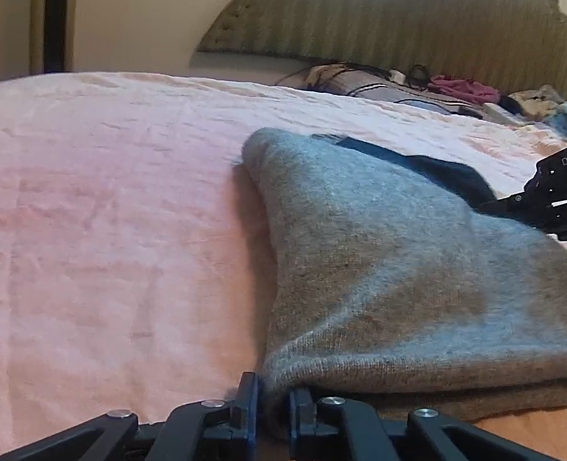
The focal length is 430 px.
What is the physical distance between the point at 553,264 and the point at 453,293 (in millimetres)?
77

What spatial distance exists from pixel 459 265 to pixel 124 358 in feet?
0.489

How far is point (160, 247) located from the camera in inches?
8.94

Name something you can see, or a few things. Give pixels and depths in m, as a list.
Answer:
- headboard (398,10): 1.333 m

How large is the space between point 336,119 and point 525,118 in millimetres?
1035

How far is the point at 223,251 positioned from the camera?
0.235m

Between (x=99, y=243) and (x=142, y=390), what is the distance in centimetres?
10.5

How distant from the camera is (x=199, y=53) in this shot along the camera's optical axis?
1271 mm

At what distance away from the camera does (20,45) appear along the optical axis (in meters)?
1.061

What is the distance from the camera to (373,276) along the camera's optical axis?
16.1cm

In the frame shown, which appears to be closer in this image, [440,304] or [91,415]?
[91,415]

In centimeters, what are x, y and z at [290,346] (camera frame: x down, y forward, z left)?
(3.8, 13.6, -0.2)

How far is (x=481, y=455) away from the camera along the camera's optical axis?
0.244 feet

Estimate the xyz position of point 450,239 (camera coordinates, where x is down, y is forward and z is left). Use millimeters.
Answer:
(3, 200, -83)

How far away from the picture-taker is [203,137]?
0.407 m

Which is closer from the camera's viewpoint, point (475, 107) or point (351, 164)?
point (351, 164)

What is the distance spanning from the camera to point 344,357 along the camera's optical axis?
130 millimetres
